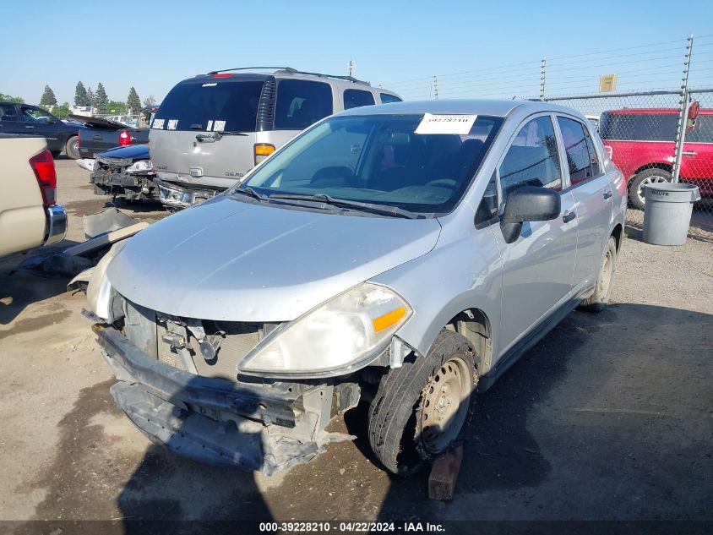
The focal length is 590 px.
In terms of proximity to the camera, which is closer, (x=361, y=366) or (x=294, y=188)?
(x=361, y=366)

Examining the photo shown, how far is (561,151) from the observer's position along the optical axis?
4235 millimetres

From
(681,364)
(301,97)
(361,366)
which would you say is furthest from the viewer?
(301,97)

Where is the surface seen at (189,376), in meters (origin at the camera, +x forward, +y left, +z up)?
(2.62, 0.74, -0.48)

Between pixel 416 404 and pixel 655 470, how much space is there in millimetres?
1456

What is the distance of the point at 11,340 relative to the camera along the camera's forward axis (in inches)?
190

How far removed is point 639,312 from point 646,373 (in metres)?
1.49

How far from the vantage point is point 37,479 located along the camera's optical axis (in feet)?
10.2

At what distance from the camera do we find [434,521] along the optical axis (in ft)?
9.22

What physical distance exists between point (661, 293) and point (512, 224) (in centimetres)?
385

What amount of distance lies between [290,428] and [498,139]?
201 cm

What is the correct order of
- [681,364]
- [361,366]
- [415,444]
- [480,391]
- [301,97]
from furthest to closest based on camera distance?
1. [301,97]
2. [681,364]
3. [480,391]
4. [415,444]
5. [361,366]

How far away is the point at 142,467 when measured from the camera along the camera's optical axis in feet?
10.6

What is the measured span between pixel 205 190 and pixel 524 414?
532cm

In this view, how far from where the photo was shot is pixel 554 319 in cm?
424

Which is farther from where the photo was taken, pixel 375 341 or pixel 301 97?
pixel 301 97

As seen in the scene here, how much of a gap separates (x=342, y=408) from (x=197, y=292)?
2.75 ft

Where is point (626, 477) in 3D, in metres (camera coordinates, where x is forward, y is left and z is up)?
(3.14, -1.43, -1.12)

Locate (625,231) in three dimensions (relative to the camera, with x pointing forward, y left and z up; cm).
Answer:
(942, -428, 58)

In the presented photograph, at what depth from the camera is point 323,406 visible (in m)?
2.54

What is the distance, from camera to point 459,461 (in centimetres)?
305

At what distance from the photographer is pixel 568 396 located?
4.00 metres

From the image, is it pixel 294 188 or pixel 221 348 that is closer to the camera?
pixel 221 348
